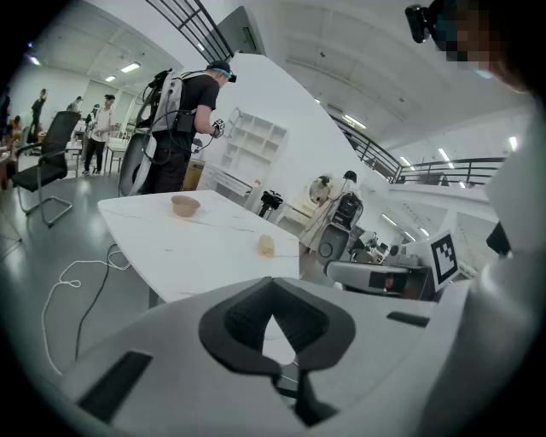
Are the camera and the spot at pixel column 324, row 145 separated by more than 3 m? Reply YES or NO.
NO
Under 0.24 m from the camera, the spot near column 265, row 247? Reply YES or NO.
NO
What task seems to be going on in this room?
People wearing head and backpack gear seem to be working with or recording data for robots.
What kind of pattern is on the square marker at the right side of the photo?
Black and white blocks
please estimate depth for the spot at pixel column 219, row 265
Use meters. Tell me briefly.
Roughly 0.34 m.
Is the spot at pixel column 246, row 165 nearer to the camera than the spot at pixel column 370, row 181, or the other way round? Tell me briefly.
the spot at pixel column 246, row 165
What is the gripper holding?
Nothing
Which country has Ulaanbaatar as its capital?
Mongolia
